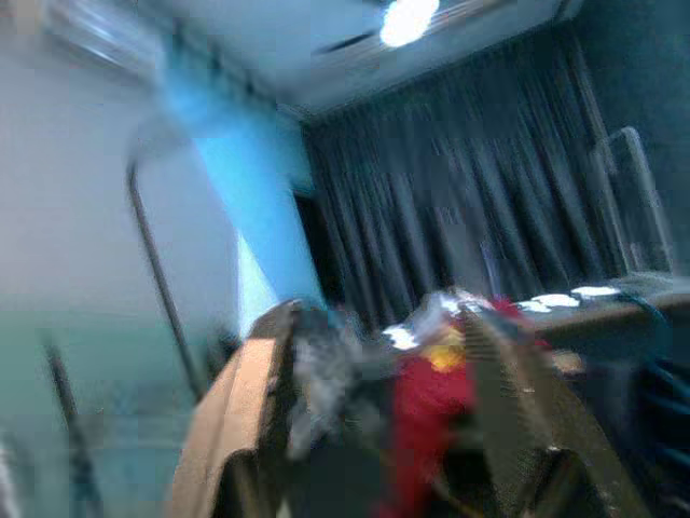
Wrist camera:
(1) how far is point x=598, y=447 from point x=266, y=455 in real life
I need it in centimeters.
Solution: Approximately 5.7 cm.
(2) How far is point x=544, y=451 from where the picture was taken? I need it in centimeters.
Solution: Approximately 7.1 cm.
(3) What distance is point x=526, y=363 from the camera at? I need it in centimeters.
Solution: Approximately 8.3 cm.
(4) Looking at this photo, what's the depth of point x=598, y=447? I need it in centimeters.
Solution: Approximately 7.4 cm.
(5) What depth would a depth sensor at the camera report for point x=508, y=391? I need it in centimeters.
Solution: Approximately 7.9 cm.
(6) What's the distance to point x=266, y=455 from the camera position? I need it in centimeters.
Solution: Approximately 6.9 cm.
(7) Measure point x=508, y=391 to point x=562, y=454, straight line. I need it in centimeters.
Solution: Approximately 1.3 cm.
